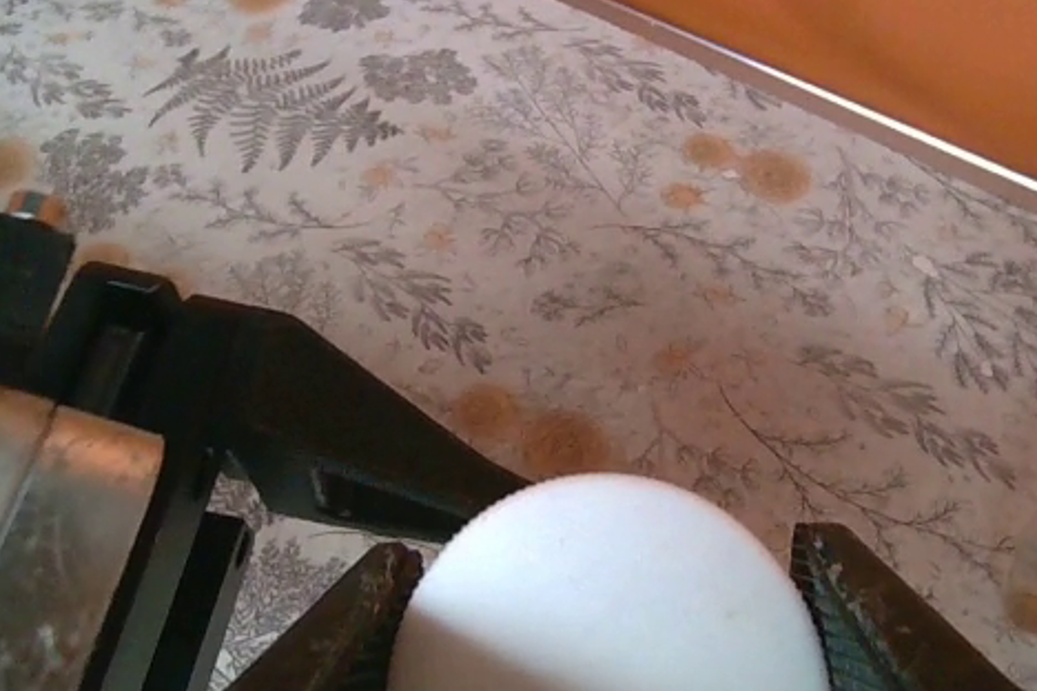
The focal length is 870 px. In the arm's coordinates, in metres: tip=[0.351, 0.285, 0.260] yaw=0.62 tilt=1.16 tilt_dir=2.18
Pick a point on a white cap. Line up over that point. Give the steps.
White cap: pixel (617, 645)
Going straight down, the gripper lands at: (601, 575)
Offset right in the picture ~ 0.001 m
Offset up in the picture ~ -0.012 m
Picture right, in the arm's axes = (cos(yaw), sin(yaw)) = (cos(0.62), sin(0.62)) = (0.814, 0.581)
Picture up, in the arm's axes = (-sin(yaw), cos(yaw)) = (-0.581, 0.814)
Move = offset right * picture right + offset up * picture up = 0.001 * (0.814, 0.581) + (-0.012) * (-0.581, 0.814) = (0.008, -0.009) m
New position = tip + move = (0.351, 0.285) + (0.008, -0.009) = (0.359, 0.276) m
Length of the move = sqrt(0.008**2 + (-0.009)**2) = 0.012 m
Lined up before the move (within 0.02 m)? 0.012 < 0.02, so yes
